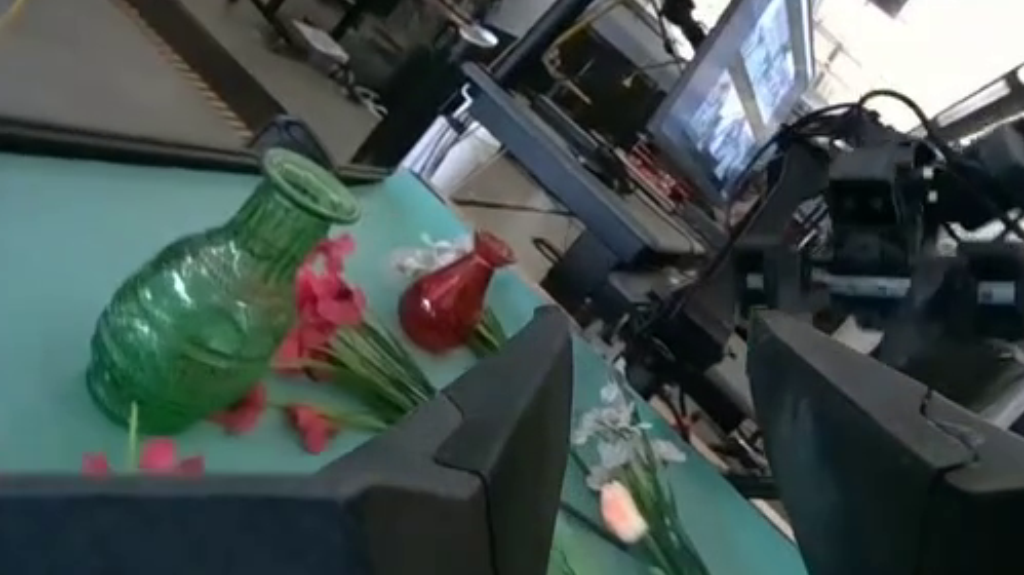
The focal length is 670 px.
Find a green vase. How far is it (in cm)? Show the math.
Location: (195, 323)
Edges: (107, 415), (339, 182)
Size in pixels = sqrt((339 - 107)**2 + (415 - 182)**2) = 329 px
True size ~ 14.1 cm
Depth = focal length * true size / size in pixels = 670 * 14.1 / 329 = 28.7 cm
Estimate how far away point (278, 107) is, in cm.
337.2
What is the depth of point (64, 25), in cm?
248.6
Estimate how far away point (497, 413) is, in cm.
6.9
